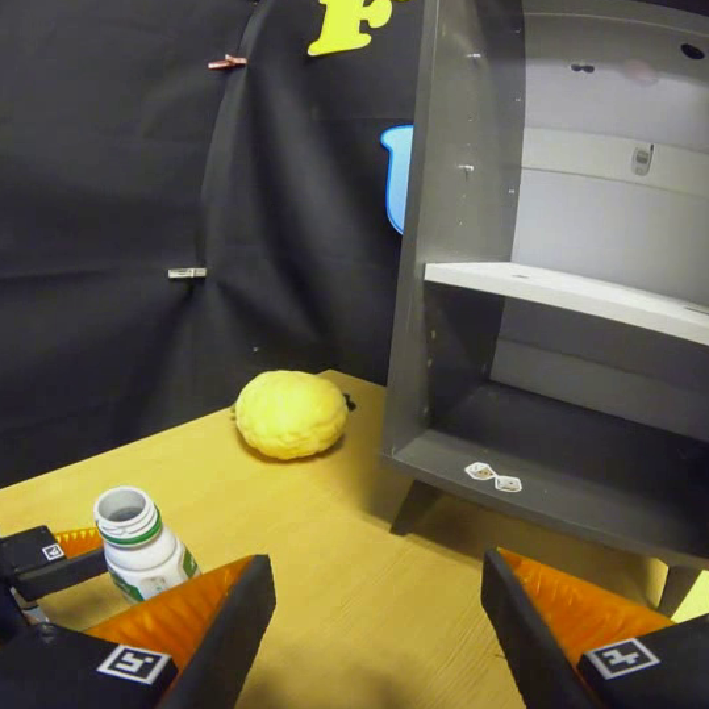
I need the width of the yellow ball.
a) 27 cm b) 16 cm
b
